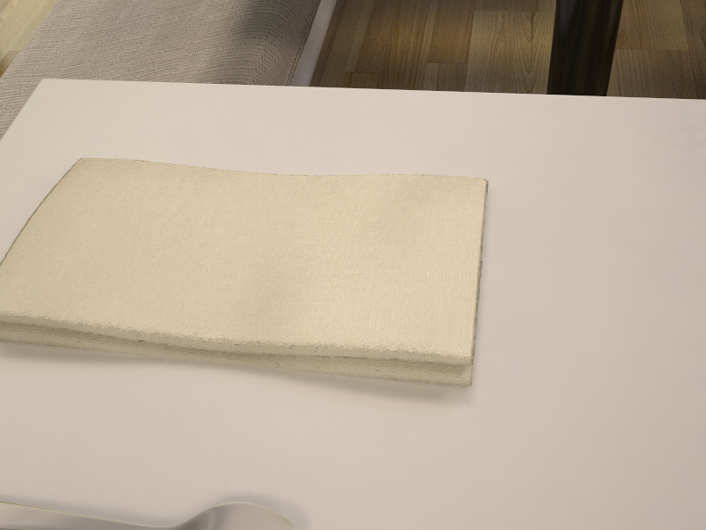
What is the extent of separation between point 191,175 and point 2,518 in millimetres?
229

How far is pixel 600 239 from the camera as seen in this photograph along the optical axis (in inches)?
18.0

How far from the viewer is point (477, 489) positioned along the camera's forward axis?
1.22 ft

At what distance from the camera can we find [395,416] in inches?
15.8

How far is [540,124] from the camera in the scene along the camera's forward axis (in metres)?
0.52

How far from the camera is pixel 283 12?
108 centimetres

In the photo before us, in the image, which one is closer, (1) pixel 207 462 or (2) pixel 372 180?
(1) pixel 207 462

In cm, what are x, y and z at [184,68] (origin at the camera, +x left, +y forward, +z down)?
(22, 103, -26)

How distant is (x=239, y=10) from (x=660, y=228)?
79 cm

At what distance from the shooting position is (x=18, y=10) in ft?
6.92

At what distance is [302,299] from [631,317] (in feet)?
0.58

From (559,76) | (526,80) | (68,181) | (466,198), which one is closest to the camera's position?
(466,198)

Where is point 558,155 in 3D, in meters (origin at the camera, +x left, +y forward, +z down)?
(-0.13, 0.50, -0.07)

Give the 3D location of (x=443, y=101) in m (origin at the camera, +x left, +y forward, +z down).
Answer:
(-0.06, 0.55, -0.11)

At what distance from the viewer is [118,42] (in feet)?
3.78

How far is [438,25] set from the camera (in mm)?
1881

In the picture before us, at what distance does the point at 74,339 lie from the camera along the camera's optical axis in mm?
441

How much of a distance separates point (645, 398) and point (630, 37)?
1.59m

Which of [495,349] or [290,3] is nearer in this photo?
[495,349]

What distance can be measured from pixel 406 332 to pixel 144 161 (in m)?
0.23

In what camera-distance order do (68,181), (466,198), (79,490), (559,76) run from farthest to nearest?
1. (559,76)
2. (68,181)
3. (466,198)
4. (79,490)

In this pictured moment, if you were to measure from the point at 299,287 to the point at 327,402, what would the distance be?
65mm

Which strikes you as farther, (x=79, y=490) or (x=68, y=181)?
(x=68, y=181)
